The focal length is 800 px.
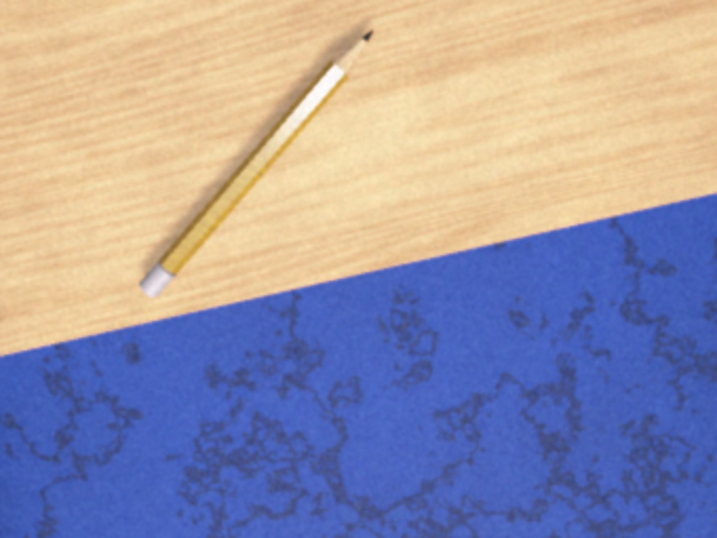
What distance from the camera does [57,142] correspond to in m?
0.33

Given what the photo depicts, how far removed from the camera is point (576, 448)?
1.217 feet

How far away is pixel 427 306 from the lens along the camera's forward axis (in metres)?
0.35

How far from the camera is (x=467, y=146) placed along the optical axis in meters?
0.34

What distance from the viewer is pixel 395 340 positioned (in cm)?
35.7

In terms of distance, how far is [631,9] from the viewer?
0.32m

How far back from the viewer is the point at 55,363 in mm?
360

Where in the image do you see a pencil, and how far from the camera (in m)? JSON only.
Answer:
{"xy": [252, 169], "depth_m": 0.327}
